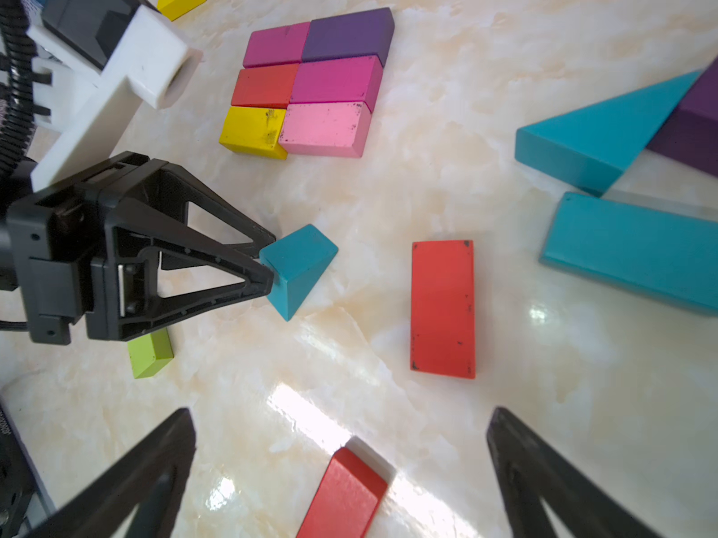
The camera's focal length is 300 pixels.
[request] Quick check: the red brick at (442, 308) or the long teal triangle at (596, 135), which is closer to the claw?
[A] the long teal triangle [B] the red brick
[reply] B
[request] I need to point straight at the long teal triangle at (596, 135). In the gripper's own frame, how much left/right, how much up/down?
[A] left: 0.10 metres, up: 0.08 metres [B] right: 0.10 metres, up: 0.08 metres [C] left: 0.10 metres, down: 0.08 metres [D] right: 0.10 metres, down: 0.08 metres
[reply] B
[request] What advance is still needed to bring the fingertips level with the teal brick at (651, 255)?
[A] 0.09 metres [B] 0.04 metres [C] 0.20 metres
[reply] B
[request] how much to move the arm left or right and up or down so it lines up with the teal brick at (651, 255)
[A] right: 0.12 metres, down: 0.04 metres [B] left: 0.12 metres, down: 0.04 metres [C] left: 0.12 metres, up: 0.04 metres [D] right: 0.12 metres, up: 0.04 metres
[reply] D
